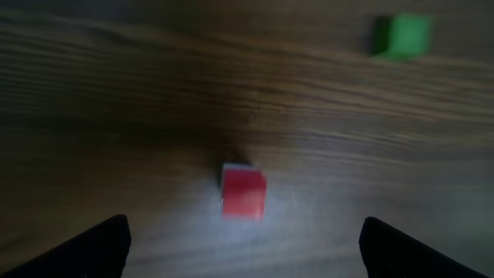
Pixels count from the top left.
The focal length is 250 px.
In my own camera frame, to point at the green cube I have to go up.
